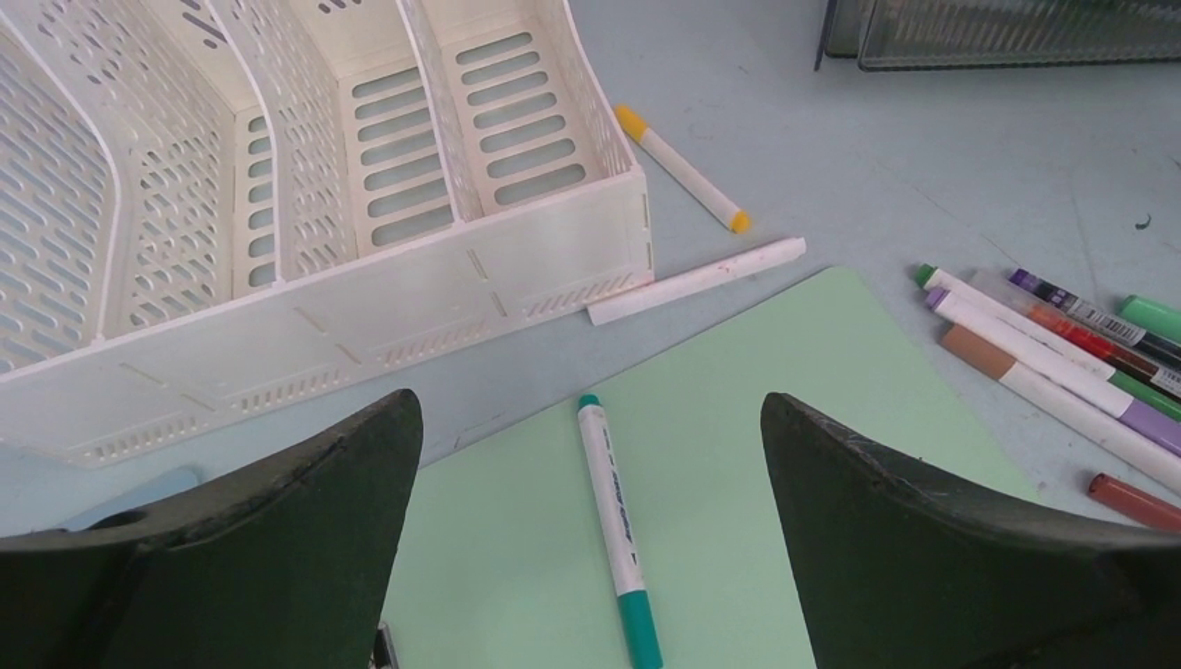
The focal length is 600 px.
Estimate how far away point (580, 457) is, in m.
0.290
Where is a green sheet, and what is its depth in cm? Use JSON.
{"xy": [502, 595], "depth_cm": 26.6}
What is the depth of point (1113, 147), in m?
0.334
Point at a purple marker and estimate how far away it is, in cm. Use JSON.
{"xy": [949, 305], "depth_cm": 29.2}
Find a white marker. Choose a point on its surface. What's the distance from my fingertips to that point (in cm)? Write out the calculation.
Where the fingertips would meet: at (587, 408), depth: about 14.9 cm
White marker: at (780, 251), depth: about 32.0 cm
Forward = object depth - fingertip depth = 32.0 - 14.9 = 17.1 cm
Right of the fingertips: about 10.2 cm
Down from the fingertips: about -6.3 cm
Straight-line distance = sqrt(forward^2 + right^2 + down^2) = sqrt(17.1^2 + 10.2^2 + (-6.3)^2) = 20.9 cm
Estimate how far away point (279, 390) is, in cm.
31.2
